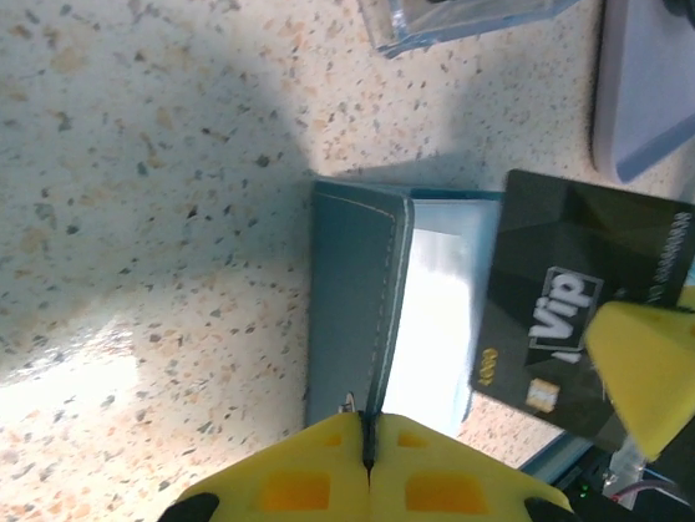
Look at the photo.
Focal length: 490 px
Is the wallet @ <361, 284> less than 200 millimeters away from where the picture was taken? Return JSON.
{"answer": true}
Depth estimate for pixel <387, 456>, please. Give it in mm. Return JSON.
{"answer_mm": 72}
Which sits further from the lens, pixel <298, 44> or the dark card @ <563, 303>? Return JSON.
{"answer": "dark card @ <563, 303>"}
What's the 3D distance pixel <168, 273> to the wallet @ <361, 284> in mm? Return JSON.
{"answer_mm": 47}
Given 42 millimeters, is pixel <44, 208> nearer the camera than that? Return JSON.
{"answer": false}
